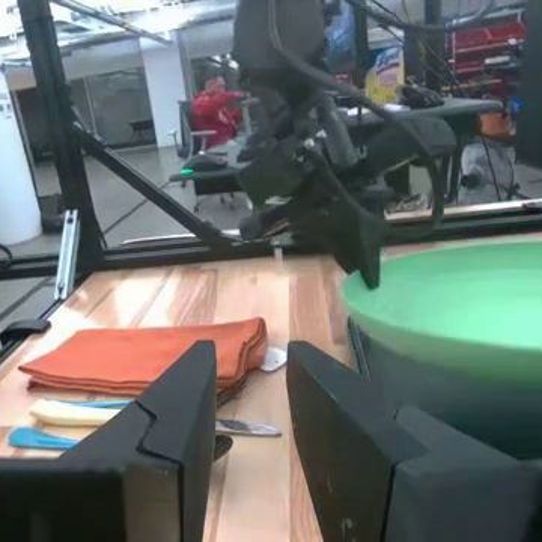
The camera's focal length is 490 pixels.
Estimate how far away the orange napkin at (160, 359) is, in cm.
49.2
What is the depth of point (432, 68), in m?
1.467
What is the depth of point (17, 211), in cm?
385.6
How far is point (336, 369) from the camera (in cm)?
8.8
